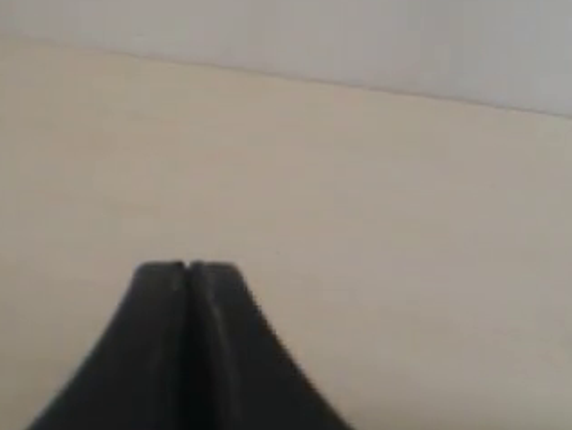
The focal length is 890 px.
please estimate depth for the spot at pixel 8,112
58.3 centimetres.

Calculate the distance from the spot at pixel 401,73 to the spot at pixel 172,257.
30.3 centimetres.

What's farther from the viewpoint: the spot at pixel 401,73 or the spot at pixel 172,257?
The spot at pixel 401,73.

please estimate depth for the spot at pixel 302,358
45.5 centimetres.

